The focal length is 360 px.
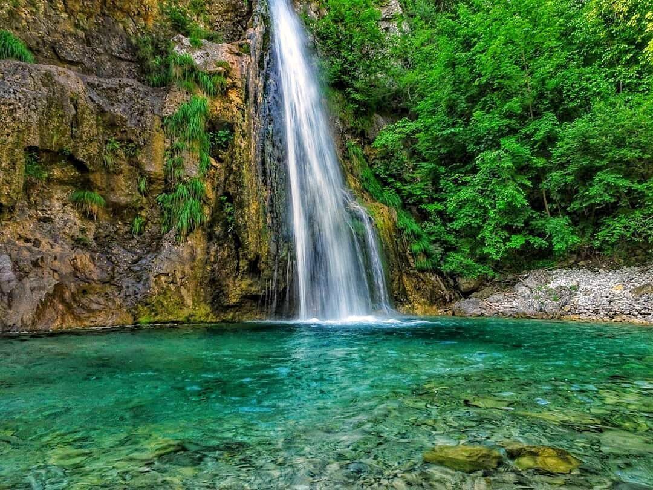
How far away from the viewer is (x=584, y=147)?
972 centimetres

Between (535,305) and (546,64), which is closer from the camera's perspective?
(535,305)

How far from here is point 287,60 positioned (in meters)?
11.1

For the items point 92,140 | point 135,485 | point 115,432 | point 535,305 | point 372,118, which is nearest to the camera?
point 135,485

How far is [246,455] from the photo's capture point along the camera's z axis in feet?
5.80

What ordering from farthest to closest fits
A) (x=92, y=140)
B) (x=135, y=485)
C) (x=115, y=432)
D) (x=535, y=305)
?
(x=535, y=305) > (x=92, y=140) > (x=115, y=432) > (x=135, y=485)

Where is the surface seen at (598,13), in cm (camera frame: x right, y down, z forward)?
(851, -726, 1142)

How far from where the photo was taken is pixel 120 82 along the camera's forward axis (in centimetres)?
797

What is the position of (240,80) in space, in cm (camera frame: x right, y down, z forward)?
(-211, -402, 893)

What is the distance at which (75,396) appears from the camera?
2.63 metres

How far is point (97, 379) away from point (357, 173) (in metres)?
9.97

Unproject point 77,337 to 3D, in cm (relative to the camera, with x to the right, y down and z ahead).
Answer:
(-356, 131, 520)

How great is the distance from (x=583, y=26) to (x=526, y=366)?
12946mm

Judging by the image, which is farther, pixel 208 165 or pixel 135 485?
pixel 208 165

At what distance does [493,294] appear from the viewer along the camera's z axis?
34.2 feet

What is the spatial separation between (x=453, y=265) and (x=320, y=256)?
4.38 metres

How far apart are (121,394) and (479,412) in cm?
250

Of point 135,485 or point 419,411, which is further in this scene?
point 419,411

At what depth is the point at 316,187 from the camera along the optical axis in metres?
9.73

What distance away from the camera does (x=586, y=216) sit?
424 inches

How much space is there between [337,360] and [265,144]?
631 centimetres

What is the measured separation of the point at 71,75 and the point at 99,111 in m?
0.73

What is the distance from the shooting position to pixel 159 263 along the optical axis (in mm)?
7164
